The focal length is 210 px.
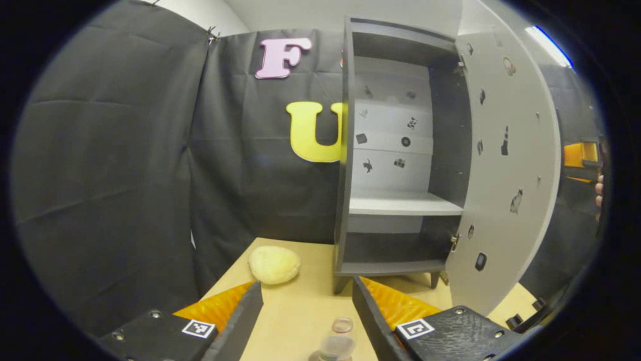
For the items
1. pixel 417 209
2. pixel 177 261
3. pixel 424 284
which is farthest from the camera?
pixel 177 261

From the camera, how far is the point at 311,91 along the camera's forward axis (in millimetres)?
880

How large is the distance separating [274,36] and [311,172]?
944mm

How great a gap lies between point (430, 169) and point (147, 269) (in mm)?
1294

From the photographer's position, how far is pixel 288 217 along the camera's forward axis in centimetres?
91.7

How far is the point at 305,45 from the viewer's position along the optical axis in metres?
0.873

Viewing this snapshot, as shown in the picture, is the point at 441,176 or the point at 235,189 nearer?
the point at 441,176

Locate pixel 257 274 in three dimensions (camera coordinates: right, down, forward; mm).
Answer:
(-205, 355, 577)

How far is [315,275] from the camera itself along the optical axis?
671 millimetres

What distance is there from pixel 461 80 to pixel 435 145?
32.2cm

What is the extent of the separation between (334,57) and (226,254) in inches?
53.03

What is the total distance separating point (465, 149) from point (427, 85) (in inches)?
15.82

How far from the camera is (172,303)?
1.978ft

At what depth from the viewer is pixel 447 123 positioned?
59.2cm

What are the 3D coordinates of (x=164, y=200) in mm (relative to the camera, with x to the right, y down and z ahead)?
(-680, 99, 684)

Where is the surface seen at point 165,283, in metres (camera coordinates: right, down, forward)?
(-0.710, 0.547, 0.608)

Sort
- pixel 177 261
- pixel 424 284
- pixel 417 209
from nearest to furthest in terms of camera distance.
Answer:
pixel 417 209 → pixel 424 284 → pixel 177 261

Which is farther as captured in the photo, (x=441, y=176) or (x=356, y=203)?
(x=441, y=176)

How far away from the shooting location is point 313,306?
499 mm

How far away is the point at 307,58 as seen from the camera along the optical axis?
881 mm

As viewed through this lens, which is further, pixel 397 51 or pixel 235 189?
pixel 235 189

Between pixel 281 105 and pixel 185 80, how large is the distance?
1.782 feet

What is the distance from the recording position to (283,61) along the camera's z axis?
88.1 cm
